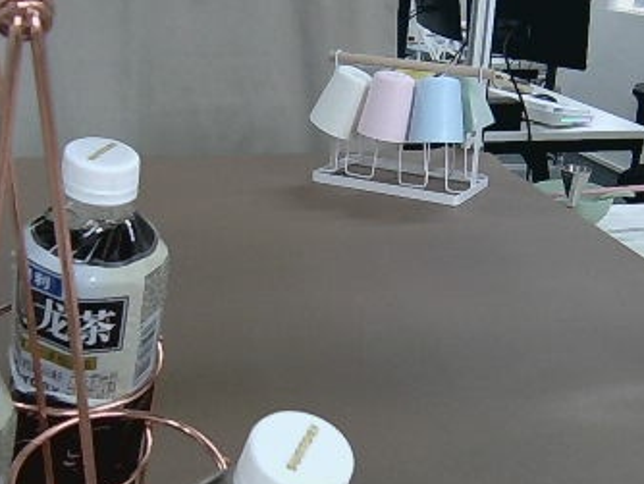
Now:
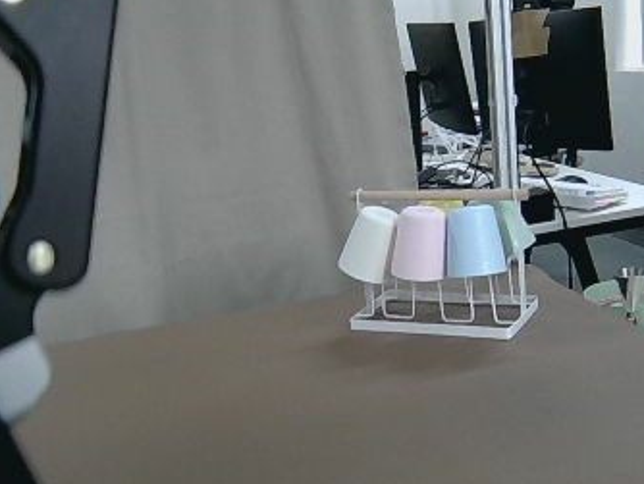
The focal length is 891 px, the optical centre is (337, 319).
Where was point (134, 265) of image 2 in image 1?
[111, 109]
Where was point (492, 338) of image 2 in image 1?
[441, 203]
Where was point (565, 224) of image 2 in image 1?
[529, 136]
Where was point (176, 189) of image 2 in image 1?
[161, 41]
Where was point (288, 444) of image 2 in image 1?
[243, 257]
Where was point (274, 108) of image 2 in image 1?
out of view
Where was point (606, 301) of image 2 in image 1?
[551, 195]
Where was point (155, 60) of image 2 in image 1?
out of view
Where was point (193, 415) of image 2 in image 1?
[159, 226]
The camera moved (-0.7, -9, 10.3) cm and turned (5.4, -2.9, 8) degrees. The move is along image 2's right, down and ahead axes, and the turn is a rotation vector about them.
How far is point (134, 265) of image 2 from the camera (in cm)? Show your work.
In image 1: (111, 109)
Lens distortion: small
With the camera's turn undone = (111, 109) rotated by (-5.4, 2.9, -8) degrees = (141, 227)
Parallax in y = 227 - 265 = -38 px
Pixels from centre = 227 - 319 = -92 px
Depth = (focal length * move down - pixels from centre * move ahead) / parallax = (891 * (-9) - (-92) * 10.3) / (-38) = (-8019 - (-947.6)) / (-38) = -7071.4 / (-38) = 186.1 cm
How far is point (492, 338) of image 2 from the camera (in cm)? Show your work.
In image 1: (441, 203)
Lens distortion: small
With the camera's turn undone = (441, 203) rotated by (-5.4, 2.9, -8) degrees = (474, 270)
Parallax in y = 270 - 338 = -68 px
Pixels from centre = 270 - 319 = -49 px
Depth = (focal length * move down - pixels from centre * move ahead) / parallax = (891 * (-9) - (-49) * 10.3) / (-68) = (-8019 - (-504.7)) / (-68) = -7514.3 / (-68) = 110.5 cm
